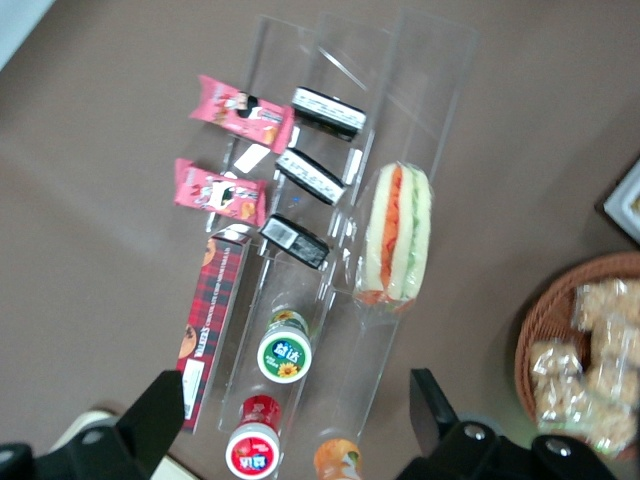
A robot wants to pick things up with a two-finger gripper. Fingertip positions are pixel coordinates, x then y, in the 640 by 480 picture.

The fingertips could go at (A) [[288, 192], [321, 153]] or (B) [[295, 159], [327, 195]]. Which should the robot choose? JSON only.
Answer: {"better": "A", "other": "too_narrow"}

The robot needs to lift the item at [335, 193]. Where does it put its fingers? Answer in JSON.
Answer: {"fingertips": [[297, 197], [325, 158]]}

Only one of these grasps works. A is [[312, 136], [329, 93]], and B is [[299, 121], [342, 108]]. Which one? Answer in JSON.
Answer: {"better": "A", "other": "too_narrow"}

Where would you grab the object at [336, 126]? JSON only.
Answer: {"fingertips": [[319, 140], [335, 94]]}

